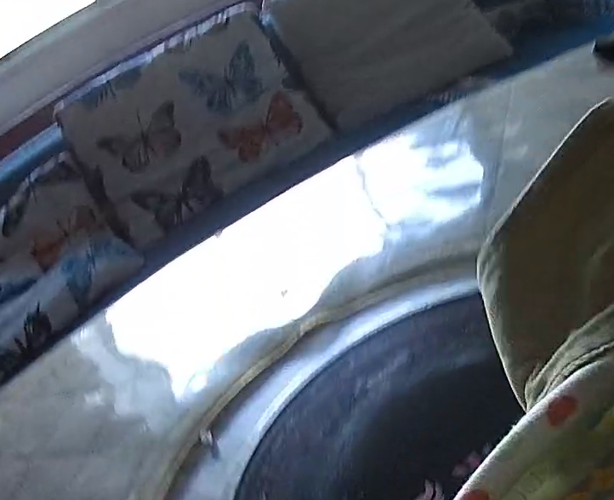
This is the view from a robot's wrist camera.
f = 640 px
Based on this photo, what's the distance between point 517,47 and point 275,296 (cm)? 177.0 cm
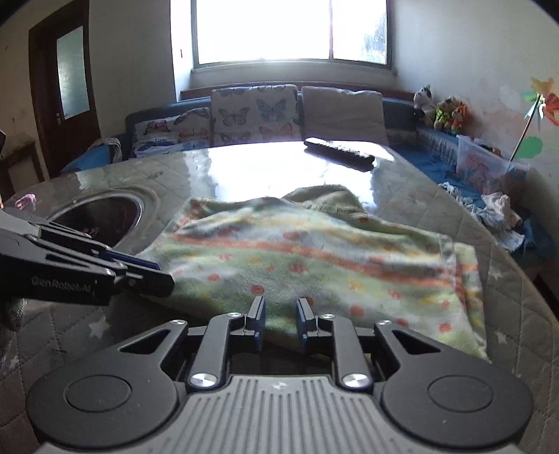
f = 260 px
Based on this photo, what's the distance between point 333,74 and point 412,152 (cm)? 127.1 cm
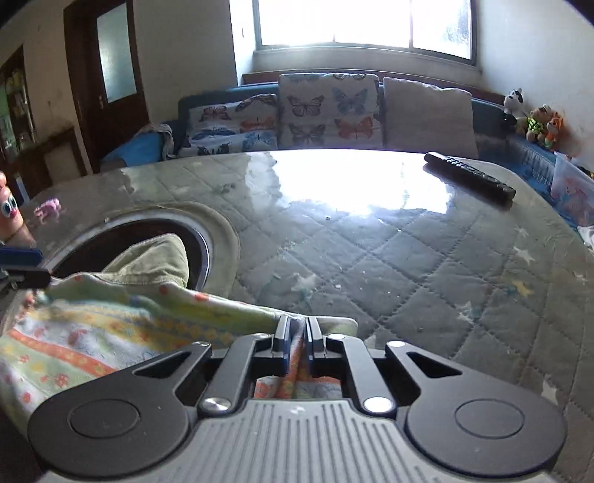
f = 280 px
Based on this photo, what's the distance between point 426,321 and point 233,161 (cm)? 40.2 cm
